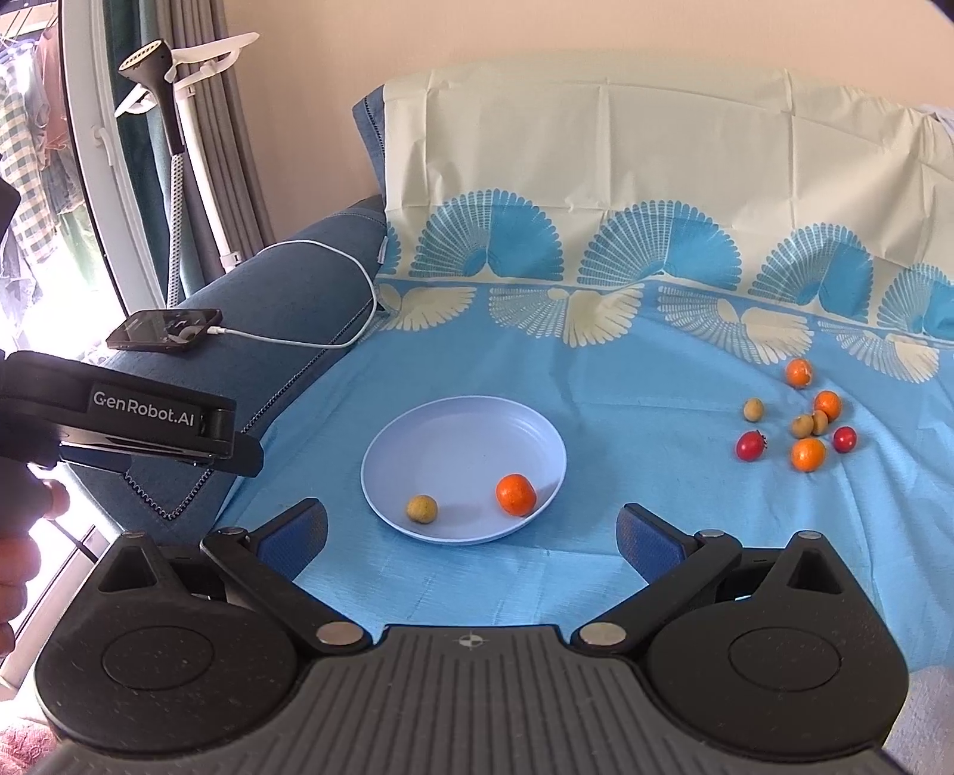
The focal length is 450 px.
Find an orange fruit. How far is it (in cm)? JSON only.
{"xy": [516, 493], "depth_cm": 36.5}
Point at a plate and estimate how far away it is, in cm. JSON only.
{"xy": [418, 442], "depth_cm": 46.0}
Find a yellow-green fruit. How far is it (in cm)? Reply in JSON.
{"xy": [422, 508], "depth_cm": 37.3}
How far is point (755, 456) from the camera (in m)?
0.38
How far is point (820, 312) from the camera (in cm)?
55.6
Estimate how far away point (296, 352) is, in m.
0.54
